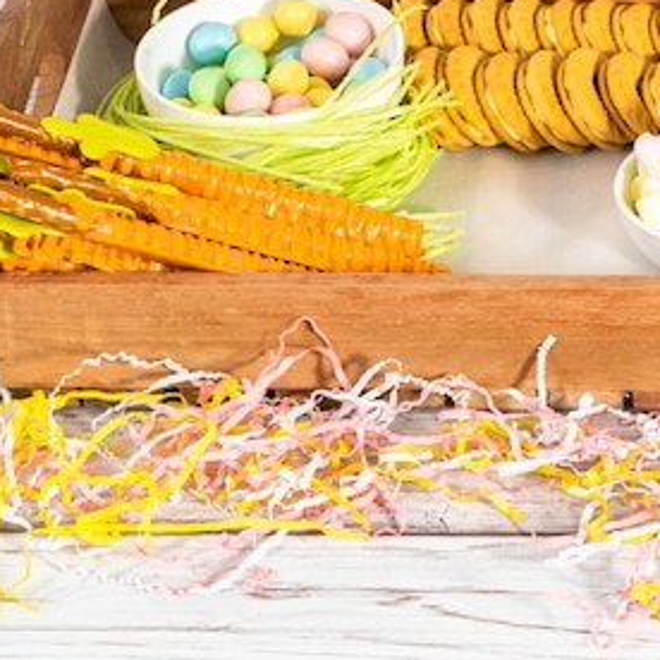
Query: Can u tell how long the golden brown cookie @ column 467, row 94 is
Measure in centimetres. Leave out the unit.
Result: 5
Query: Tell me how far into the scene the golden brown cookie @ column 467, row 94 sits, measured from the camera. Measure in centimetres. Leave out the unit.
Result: 132
